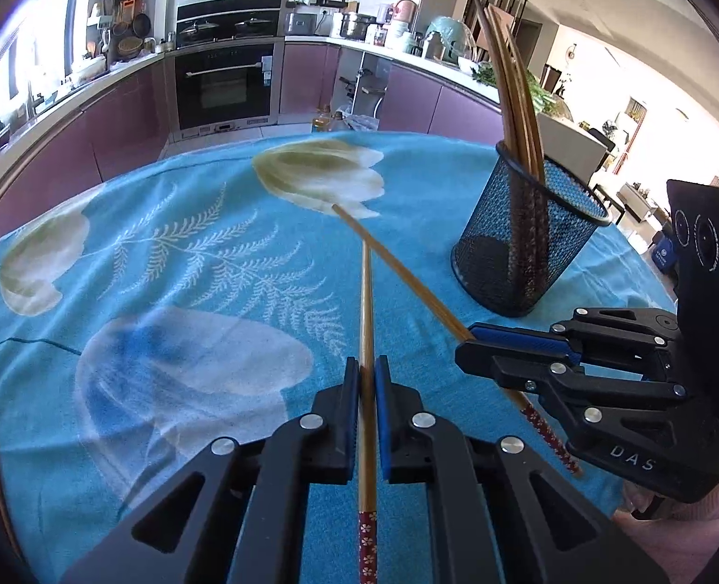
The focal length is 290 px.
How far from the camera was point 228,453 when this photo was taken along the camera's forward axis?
0.208ft

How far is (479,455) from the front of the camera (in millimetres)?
69

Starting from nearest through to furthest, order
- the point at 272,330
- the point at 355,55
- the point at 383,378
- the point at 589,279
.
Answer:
the point at 383,378 → the point at 272,330 → the point at 589,279 → the point at 355,55

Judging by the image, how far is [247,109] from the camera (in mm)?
1843

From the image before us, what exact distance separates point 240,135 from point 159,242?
2206mm

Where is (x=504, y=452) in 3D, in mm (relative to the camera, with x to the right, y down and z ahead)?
(39, 44, 63)

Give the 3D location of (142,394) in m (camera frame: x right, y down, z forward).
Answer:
(-0.115, 0.054, 0.112)

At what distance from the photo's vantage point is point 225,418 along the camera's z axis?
0.389 feet

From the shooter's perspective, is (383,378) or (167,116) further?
(167,116)

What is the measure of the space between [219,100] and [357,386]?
244.1cm

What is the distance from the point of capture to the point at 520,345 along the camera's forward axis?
119 millimetres

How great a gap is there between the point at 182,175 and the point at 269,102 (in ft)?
7.420

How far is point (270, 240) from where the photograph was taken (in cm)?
19.4

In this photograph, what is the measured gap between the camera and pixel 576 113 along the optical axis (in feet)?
10.332

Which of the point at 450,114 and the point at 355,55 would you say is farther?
the point at 355,55

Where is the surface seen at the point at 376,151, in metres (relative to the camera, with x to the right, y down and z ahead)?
(0.018, -0.154, 0.289)

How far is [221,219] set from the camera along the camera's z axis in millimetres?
199

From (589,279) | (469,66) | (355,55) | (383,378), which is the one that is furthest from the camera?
(355,55)

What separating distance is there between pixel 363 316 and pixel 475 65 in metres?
1.035

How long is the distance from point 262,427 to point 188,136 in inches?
98.23

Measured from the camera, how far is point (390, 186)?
26.2 cm

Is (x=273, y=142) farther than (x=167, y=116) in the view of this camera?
No

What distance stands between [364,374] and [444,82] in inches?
43.34
